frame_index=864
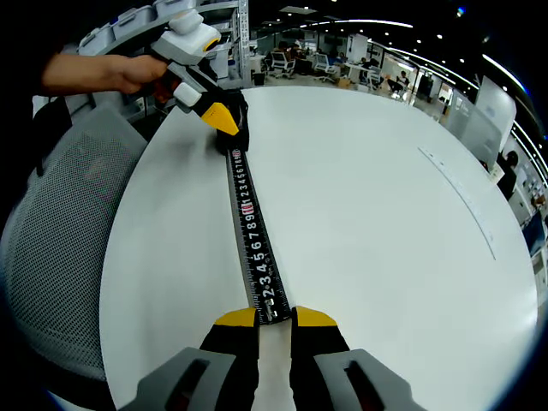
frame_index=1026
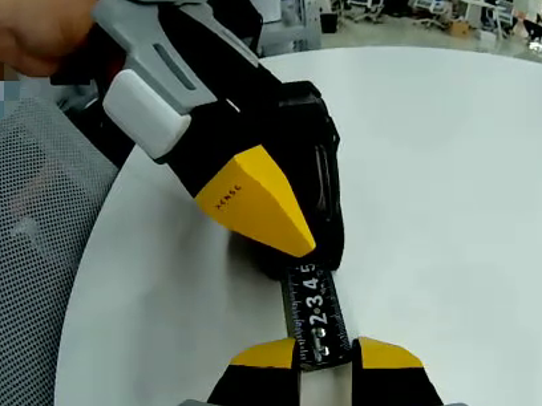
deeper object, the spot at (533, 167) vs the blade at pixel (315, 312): The spot at (533, 167)
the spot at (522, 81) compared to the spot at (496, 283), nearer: The spot at (496, 283)
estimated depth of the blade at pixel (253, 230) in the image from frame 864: 15.5 centimeters
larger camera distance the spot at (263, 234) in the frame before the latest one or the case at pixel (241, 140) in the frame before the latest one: The case at pixel (241, 140) in the frame before the latest one
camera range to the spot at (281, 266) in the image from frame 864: 14.9 centimeters
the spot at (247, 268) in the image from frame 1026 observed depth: 16.9 centimeters
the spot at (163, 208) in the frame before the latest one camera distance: 18.6 centimeters
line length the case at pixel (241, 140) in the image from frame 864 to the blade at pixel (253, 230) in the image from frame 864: 14.1 centimeters
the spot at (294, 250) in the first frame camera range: 15.8 centimeters
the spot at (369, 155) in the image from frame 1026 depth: 21.9 centimeters
